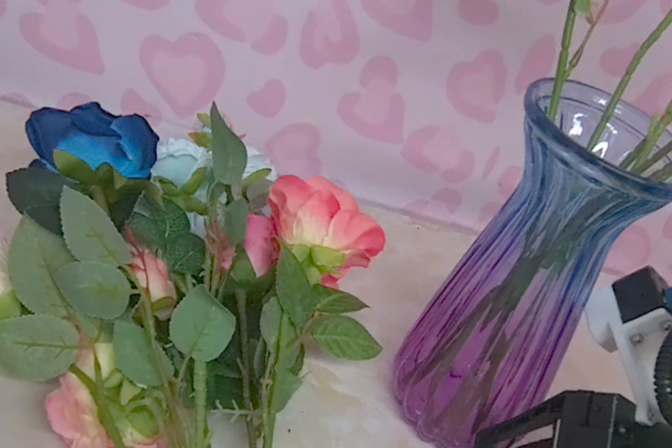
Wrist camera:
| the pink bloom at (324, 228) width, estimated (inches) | 3 |
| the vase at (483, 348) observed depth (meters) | 0.42 |
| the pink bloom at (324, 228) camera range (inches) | 18 |
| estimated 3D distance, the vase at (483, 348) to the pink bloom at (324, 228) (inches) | 5 |
